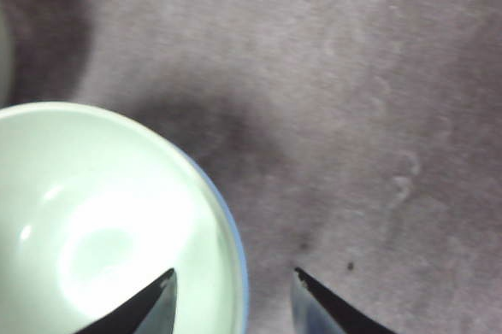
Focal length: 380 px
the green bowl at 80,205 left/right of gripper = left
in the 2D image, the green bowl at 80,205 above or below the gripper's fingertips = above
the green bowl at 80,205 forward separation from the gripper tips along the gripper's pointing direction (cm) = 6.3
